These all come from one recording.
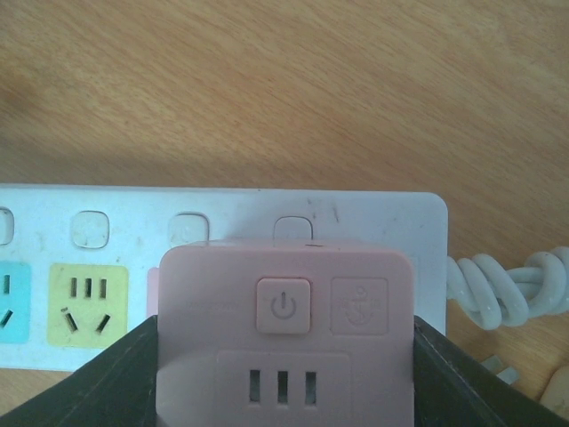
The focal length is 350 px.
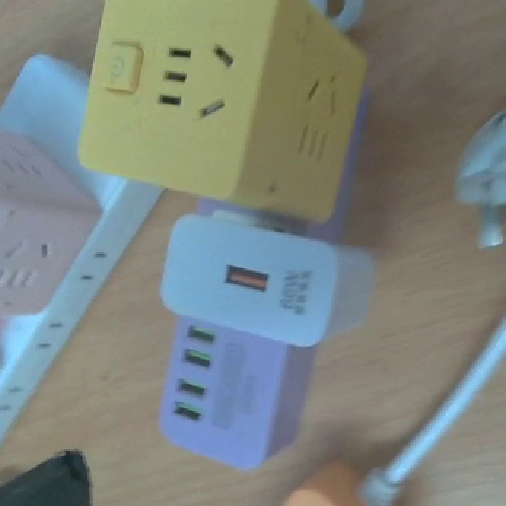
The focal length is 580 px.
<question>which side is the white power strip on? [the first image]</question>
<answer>Left</answer>
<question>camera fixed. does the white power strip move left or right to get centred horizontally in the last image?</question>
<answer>Right</answer>
